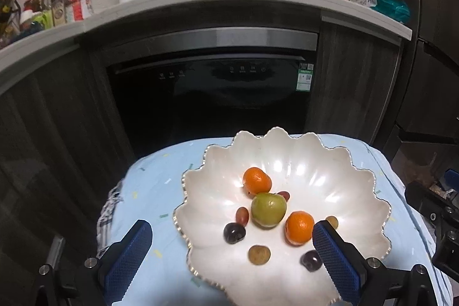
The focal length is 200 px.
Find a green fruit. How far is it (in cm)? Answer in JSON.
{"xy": [268, 207], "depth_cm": 23.3}
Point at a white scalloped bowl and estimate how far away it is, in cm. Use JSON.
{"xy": [322, 180], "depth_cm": 29.6}
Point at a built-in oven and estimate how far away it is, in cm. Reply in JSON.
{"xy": [180, 86], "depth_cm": 48.0}
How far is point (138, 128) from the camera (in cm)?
56.6
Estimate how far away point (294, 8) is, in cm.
33.4
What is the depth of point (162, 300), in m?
0.186
